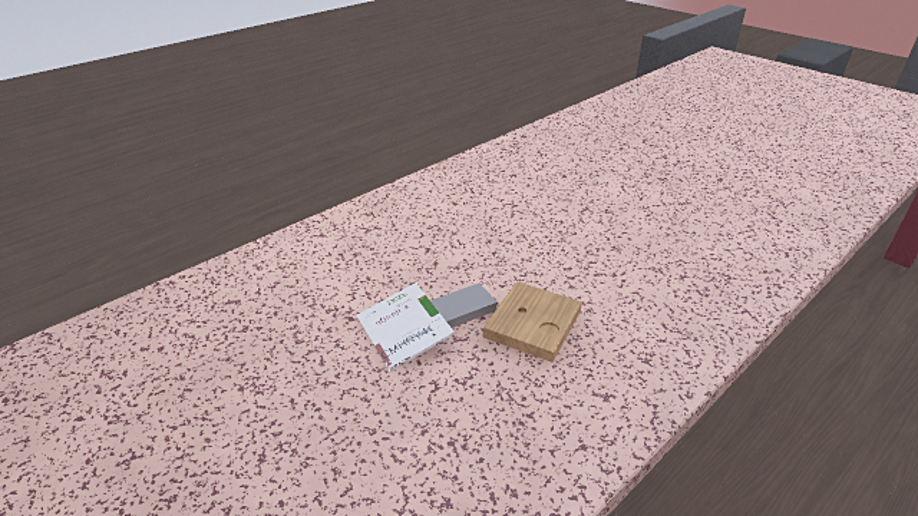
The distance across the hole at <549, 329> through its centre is 2 cm.
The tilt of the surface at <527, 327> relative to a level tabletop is 0 deg.
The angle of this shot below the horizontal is 37 deg.
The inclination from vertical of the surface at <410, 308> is 77 deg.
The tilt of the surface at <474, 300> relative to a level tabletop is 0 deg.
